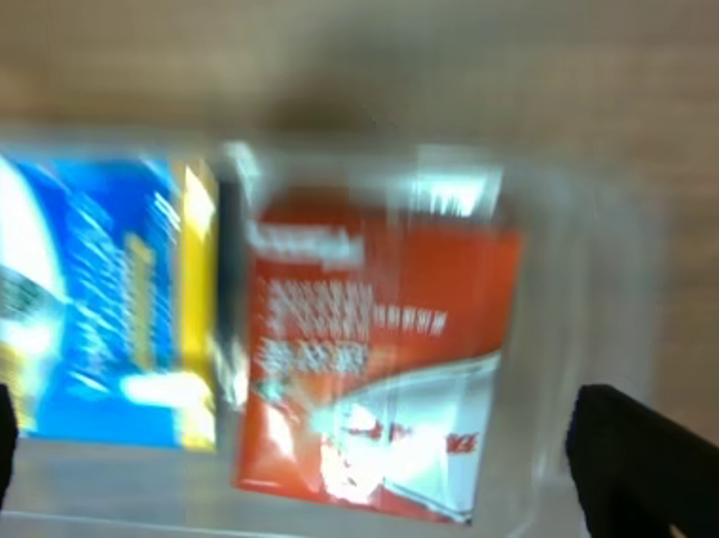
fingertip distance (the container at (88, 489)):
23 centimeters
